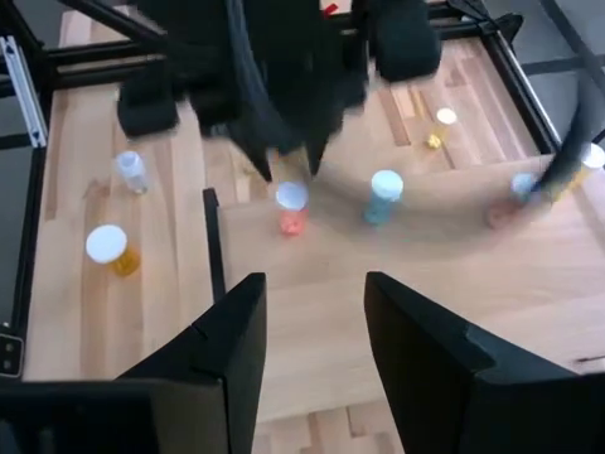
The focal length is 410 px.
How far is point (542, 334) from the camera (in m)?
0.348
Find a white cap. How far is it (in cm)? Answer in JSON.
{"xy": [105, 246], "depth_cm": 47.4}
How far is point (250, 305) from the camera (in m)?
0.082
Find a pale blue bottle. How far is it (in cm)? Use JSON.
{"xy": [387, 182], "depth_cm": 34.2}
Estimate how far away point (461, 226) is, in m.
0.392
